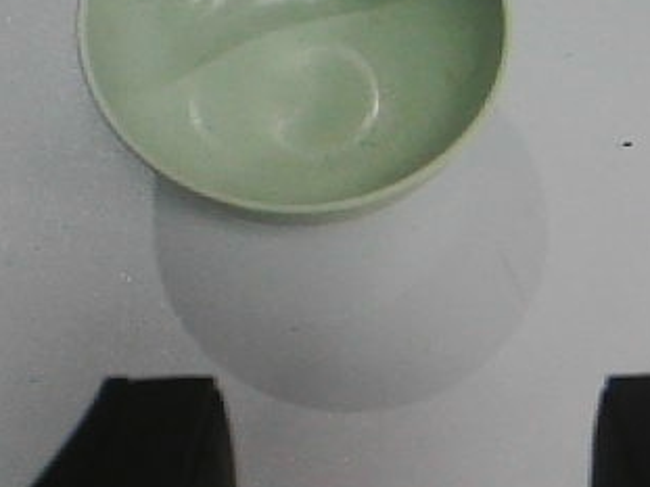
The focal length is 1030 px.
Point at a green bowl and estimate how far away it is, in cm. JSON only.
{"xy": [295, 13], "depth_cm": 39.2}
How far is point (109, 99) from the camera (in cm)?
32.5
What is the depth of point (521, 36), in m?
0.394
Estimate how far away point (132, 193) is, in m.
0.358
